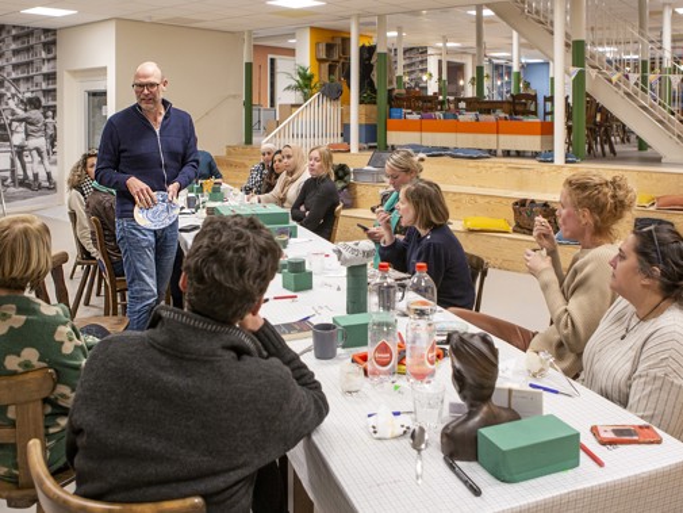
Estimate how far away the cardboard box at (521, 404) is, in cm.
172.5
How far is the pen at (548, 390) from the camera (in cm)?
205.0
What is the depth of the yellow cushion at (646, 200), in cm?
736.7
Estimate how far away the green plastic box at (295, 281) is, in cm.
323.2
